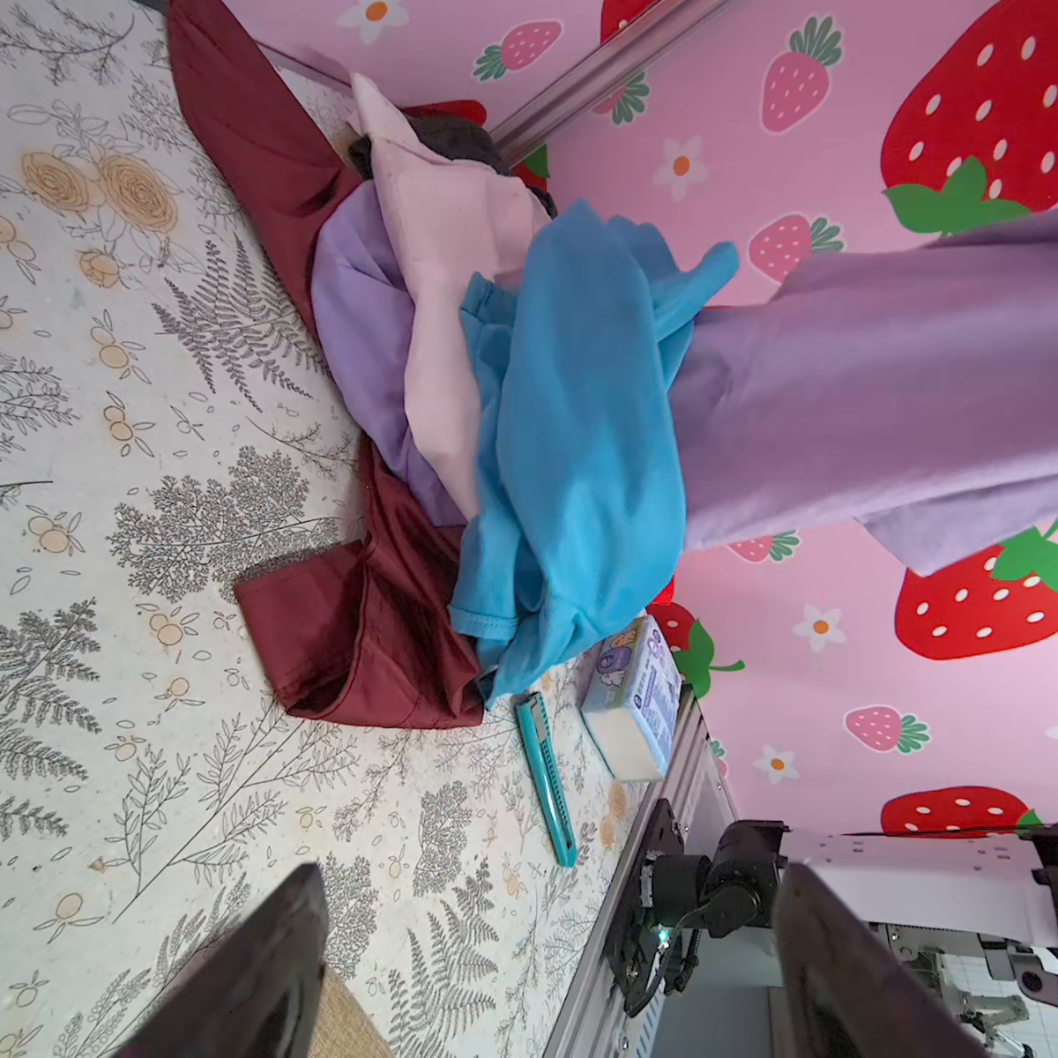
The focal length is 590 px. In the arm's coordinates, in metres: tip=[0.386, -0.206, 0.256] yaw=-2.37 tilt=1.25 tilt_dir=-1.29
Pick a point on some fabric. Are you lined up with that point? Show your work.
Fabric: at (570, 541)
Going straight down, the gripper lands at: (4, 913)
Error right in the image ≈ 0.155 m
Error up in the image ≈ 0.169 m
Image right, in the arm's axes = (cos(yaw), sin(yaw)) = (cos(-2.37), sin(-2.37)) = (-0.717, -0.697)
Image up, in the arm's axes = (-sin(yaw), cos(yaw)) = (0.697, -0.717)
Move = error right * image right + error up * image up = 0.155 * (-0.717, -0.697) + 0.169 * (0.697, -0.717) = (0.007, -0.229) m
Goal = tip + move = (0.386, -0.206) + (0.007, -0.229) = (0.393, -0.435) m
Length of the move = sqrt(0.007^2 + (-0.229)^2) = 0.229 m
Lined up (within 0.02 m)? 0.229 >= 0.02, so no
